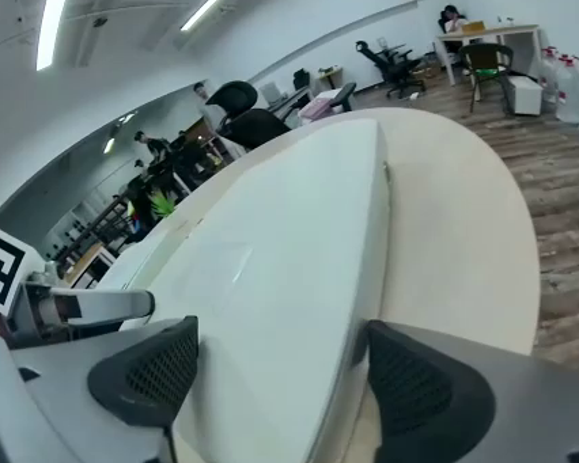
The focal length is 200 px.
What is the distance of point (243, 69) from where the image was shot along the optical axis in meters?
4.210

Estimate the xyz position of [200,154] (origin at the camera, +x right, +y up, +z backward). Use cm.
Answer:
(-147.2, 128.4, -308.9)

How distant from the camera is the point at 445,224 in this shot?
0.167m

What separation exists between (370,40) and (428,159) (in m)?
4.945

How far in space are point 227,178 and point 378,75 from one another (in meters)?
4.808

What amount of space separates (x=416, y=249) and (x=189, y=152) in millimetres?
3526

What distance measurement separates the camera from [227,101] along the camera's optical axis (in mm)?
833

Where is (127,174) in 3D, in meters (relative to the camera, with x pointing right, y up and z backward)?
(-4.455, 1.545, -4.578)

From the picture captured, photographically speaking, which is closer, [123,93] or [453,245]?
[453,245]

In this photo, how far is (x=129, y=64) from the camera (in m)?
2.705

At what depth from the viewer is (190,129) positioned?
18.934 ft

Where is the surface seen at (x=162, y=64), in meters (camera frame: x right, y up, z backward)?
(-2.825, 3.758, -3.311)

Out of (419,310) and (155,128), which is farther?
(155,128)

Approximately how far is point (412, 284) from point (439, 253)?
37mm

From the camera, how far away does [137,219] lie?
2344 mm

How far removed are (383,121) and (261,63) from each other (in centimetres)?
529.2

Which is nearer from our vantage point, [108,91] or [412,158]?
[412,158]

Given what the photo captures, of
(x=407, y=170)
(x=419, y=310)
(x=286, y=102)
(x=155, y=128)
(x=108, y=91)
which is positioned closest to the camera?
(x=419, y=310)

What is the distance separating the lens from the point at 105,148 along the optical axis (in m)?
4.007

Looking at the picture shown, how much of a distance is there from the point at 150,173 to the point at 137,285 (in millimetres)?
2836

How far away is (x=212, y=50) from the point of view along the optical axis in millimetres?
3883

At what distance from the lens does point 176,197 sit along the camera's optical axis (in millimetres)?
2892

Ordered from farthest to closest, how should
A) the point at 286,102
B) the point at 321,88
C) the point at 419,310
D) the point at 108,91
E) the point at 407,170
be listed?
1. the point at 321,88
2. the point at 108,91
3. the point at 286,102
4. the point at 407,170
5. the point at 419,310
